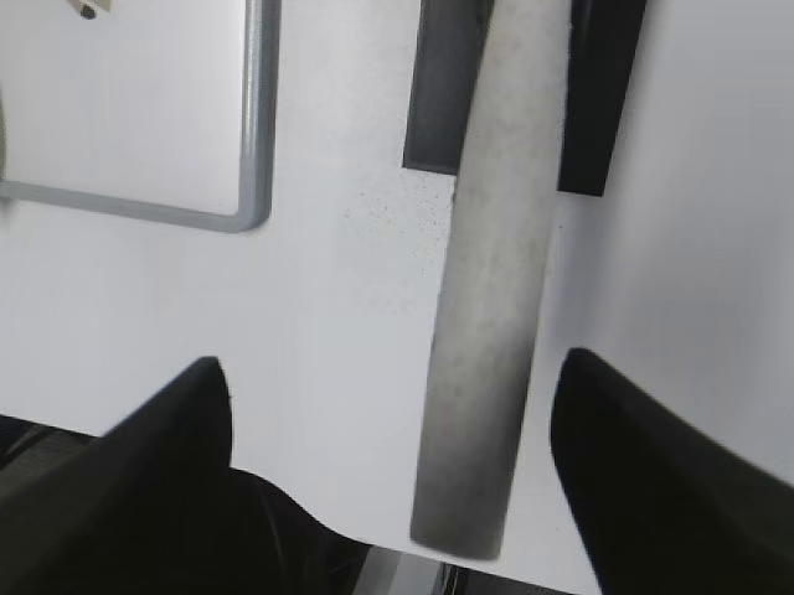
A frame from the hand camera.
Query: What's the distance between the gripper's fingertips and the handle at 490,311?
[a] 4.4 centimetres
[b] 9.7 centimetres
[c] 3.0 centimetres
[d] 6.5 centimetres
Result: [c]
